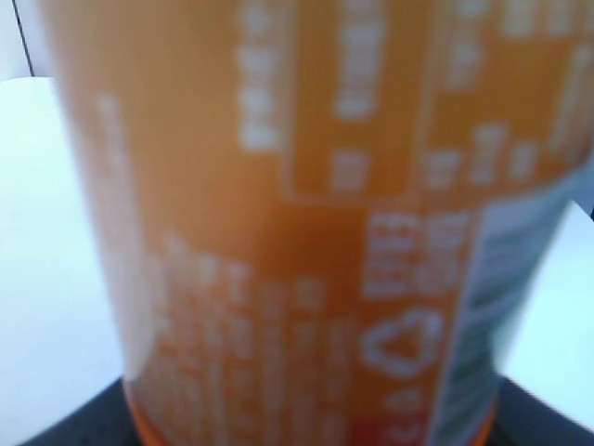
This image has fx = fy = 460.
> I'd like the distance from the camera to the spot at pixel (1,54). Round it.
It's 0.61 metres away.
